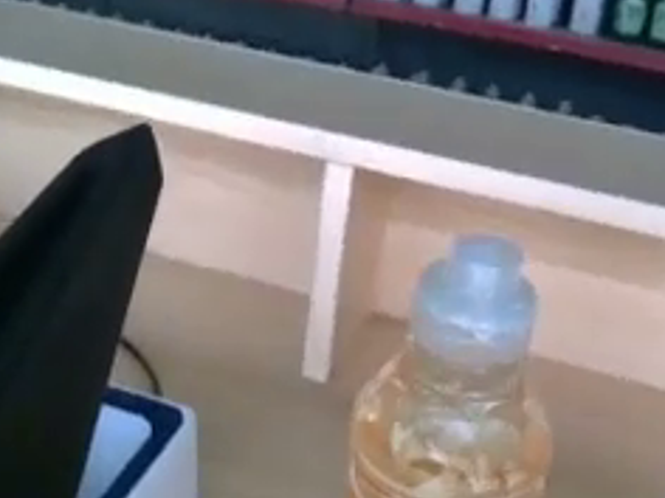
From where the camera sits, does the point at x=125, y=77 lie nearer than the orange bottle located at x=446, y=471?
nope
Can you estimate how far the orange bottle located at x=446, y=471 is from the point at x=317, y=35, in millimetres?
Approximately 2076 millimetres.
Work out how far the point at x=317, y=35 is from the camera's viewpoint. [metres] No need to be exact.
2.27 metres or so.
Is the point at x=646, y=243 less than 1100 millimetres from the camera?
yep
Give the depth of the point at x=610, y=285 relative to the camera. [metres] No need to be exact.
About 0.60 metres.
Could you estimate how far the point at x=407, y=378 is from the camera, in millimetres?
The point at x=407, y=378 sits about 292 millimetres away.
